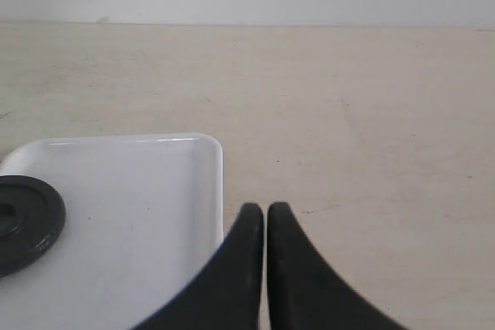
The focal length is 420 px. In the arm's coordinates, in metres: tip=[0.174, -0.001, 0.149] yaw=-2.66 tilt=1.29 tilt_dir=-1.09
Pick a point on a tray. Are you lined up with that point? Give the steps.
Tray: at (145, 223)
Going straight down, the gripper lands: below the image
Gap right in the image: about -0.094 m
Gap up in the image: about 0.142 m
Image right, in the arm's axes = (cos(yaw), sin(yaw)) = (cos(-2.66), sin(-2.66)) = (-0.886, -0.463)
Image up, in the arm's axes = (-sin(yaw), cos(yaw)) = (0.463, -0.886)
Move = gap right * image right + gap up * image up = -0.094 * (-0.886, -0.463) + 0.142 * (0.463, -0.886) = (0.149, -0.082) m
Target = tip + move = (0.174, -0.001) + (0.149, -0.082) = (0.323, -0.083) m
Length of the move = sqrt(0.149^2 + (-0.082)^2) = 0.170 m
Lined up (within 0.02 m)? 0.170 >= 0.02, so no
